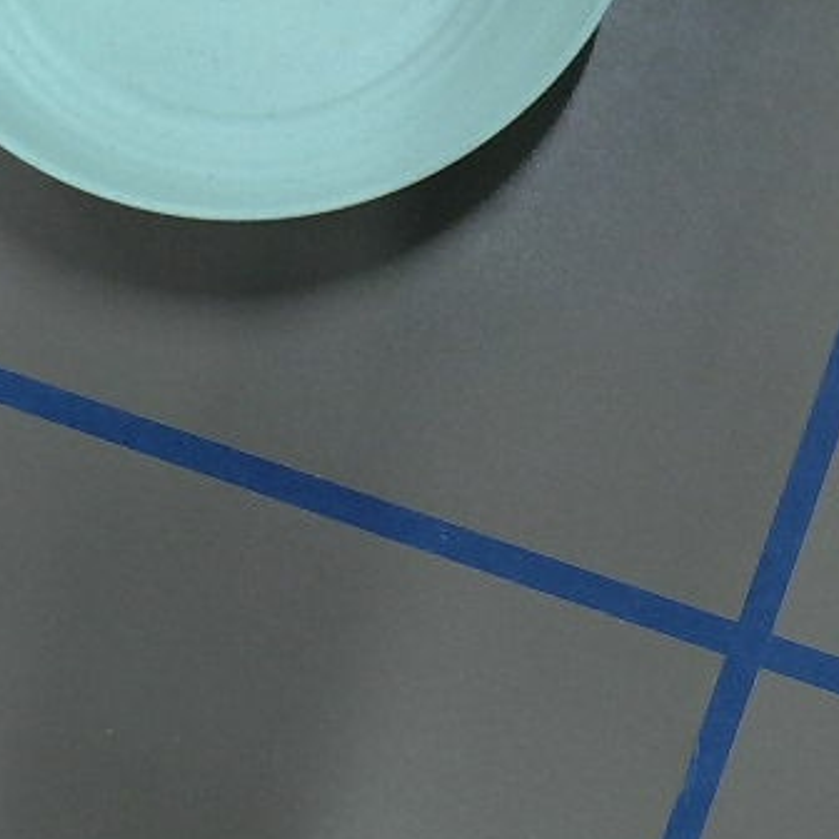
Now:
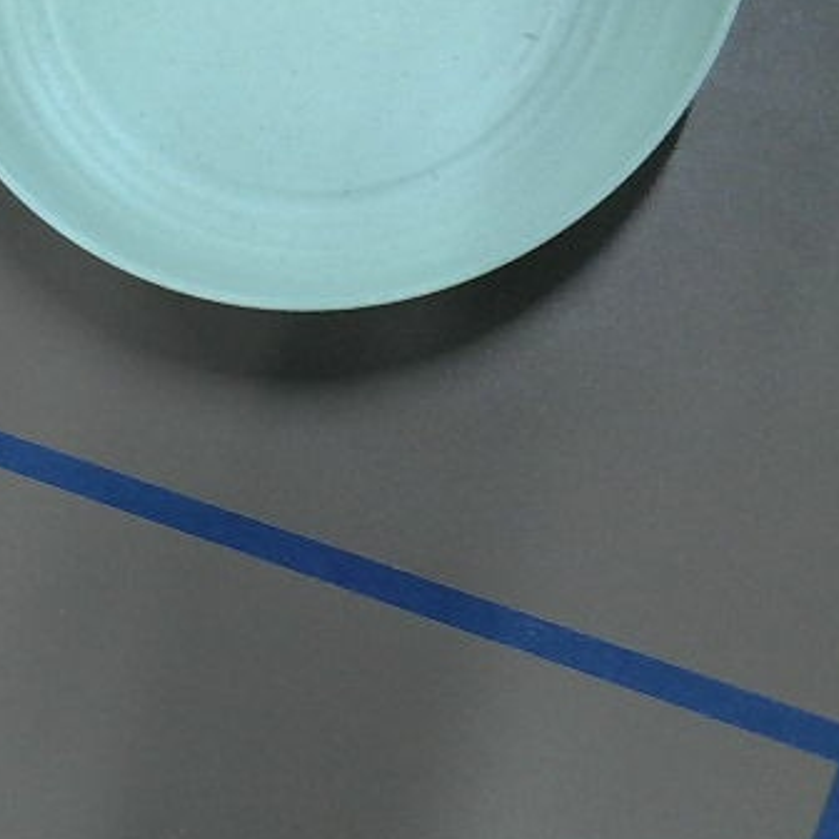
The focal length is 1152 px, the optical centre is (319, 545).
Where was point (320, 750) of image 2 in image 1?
[244, 650]
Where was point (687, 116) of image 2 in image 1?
[591, 48]
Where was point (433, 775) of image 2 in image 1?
[351, 672]
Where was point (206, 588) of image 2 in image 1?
[133, 495]
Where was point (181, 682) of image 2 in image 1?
[109, 586]
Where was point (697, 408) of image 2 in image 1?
[599, 325]
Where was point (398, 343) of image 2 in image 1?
[319, 261]
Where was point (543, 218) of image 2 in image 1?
[456, 140]
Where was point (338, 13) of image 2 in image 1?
out of view
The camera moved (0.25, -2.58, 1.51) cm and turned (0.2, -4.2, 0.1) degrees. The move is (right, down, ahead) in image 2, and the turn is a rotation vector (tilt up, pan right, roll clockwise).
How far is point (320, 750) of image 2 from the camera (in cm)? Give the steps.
In image 1: (244, 650)
Lens distortion: small
Corrected for the turn = (244, 650) rotated by (-0.2, 4.2, -0.1) degrees = (329, 654)
Shift in y = 654 - 750 = -96 px
Pixels from centre = 654 - 545 = 109 px
Depth = (focal length × move down - pixels from centre × move ahead) / shift = (1152 × (-2.58) - 109 × 1.51) / (-96) = (-2972.16 - 164.59) / (-96) = -3136.75 / (-96) = 32.7 cm
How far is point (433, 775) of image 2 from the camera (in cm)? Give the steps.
In image 1: (351, 672)
Lens distortion: small
Corrected for the turn = (351, 672) rotated by (-0.2, 4.2, -0.1) degrees = (436, 677)
Shift in y = 677 - 775 = -98 px
Pixels from centre = 677 - 545 = 132 px
Depth = (focal length × move down - pixels from centre × move ahead) / shift = (1152 × (-2.58) - 132 × 1.51) / (-98) = (-2972.16 - 199.32) / (-98) = -3171.48 / (-98) = 32.4 cm
